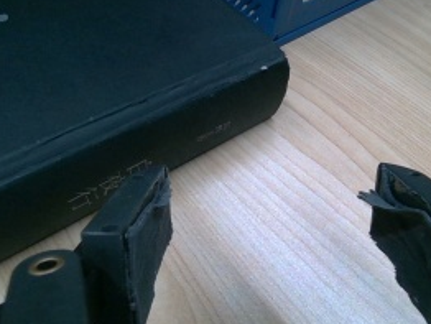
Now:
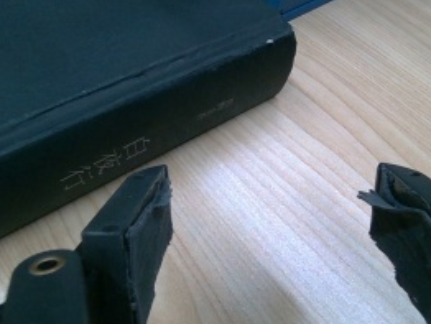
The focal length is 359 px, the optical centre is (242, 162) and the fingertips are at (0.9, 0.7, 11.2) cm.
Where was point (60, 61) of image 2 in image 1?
[69, 90]
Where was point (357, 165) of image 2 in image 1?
[350, 182]
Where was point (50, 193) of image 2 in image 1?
[58, 213]
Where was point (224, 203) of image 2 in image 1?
[222, 220]
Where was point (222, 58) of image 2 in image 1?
[220, 84]
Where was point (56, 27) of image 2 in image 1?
[65, 58]
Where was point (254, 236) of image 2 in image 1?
[251, 252]
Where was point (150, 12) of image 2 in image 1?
[152, 42]
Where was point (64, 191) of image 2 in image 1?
[72, 211]
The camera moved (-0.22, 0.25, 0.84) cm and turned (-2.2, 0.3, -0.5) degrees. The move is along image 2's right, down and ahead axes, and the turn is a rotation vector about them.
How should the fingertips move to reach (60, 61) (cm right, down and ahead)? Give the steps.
Match in image 1: (69, 90)
Lens distortion: small
Without the rotation = (69, 90) rotated by (2.2, -0.3, 0.5) degrees = (66, 74)
Disparity in y = 74 - 61 = 13 px
Pixels from centre = 74 - 162 = -88 px
Depth = (focal length × move down - pixels from centre × move ahead) / disparity = (359 × 0.25 - (-88) × 0.84) / 13 = (89.75 - (-73.92)) / 13 = 163.67 / 13 = 12.6 cm
Right of the camera = (x - centre x) × depth / focal length = (60 - 242) × 12.6 / 359 = -6.4 cm
Down from the camera = (y - centre y) × depth / focal length = (61 - 162) × 12.6 / 359 = -3.5 cm
Offset = (right, down, depth) - fingertips = (-6.4, -3.5, 12.6) - (0.9, 0.7, 11.2) = (-7.3, -4.2, 1.4) cm
Would the fingertips close on that exact spot? no
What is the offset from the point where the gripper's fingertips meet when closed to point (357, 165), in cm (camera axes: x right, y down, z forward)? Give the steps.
Match in image 1: (350, 182)
Lens distortion: small
Without the rotation = (350, 182) rotated by (2.2, -0.3, 0.5) degrees = (348, 169)
Disparity in x = 348 - 357 = -9 px, too small to triangulate
Depth by eye ≈ 16.7 cm
Right of the camera = (x - centre x) × depth / focal length = (357 - 242) × 16.7 / 359 = 5.3 cm
Down from the camera = (y - centre y) × depth / focal length = (165 - 162) × 16.7 / 359 = 0.1 cm
Offset = (right, down, depth) - fingertips = (5.3, 0.1, 16.7) - (0.9, 0.7, 11.2) = (4.4, -0.6, 5.5) cm
Would the fingertips close on that exact spot? no
